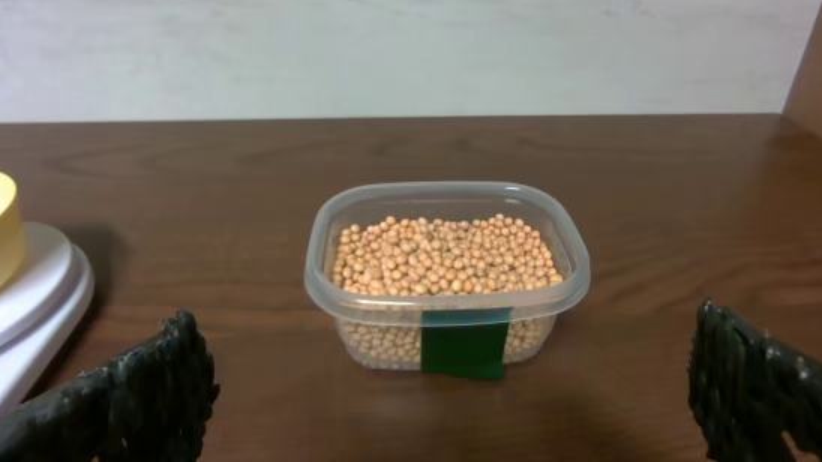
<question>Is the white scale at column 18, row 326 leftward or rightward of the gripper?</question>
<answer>left</answer>
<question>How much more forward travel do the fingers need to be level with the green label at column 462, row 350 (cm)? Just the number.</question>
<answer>14.0</answer>
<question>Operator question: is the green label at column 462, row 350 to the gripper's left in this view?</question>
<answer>no</answer>
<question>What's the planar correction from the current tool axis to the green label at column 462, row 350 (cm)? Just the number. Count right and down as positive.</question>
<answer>1.2, 12.5</answer>
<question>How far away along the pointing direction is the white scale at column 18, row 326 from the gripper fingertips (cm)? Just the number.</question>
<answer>14.0</answer>
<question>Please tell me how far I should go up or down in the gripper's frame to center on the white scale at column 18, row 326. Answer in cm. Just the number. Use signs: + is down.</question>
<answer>11.1</answer>
